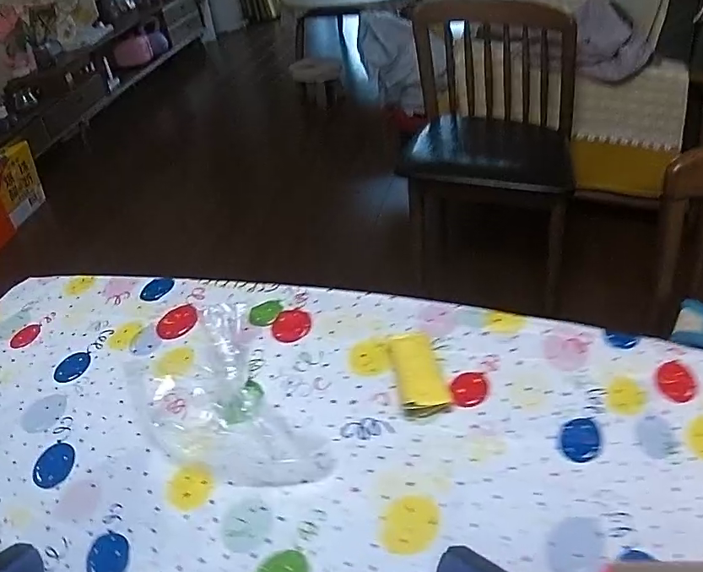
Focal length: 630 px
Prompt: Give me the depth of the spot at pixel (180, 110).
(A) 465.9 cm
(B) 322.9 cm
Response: (B)

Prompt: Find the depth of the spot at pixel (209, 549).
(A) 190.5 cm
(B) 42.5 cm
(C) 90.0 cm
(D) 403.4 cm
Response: (B)

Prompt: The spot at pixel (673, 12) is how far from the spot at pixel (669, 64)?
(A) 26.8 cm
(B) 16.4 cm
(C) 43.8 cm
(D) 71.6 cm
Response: (B)

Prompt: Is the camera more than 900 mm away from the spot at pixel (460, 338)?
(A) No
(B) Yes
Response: (A)

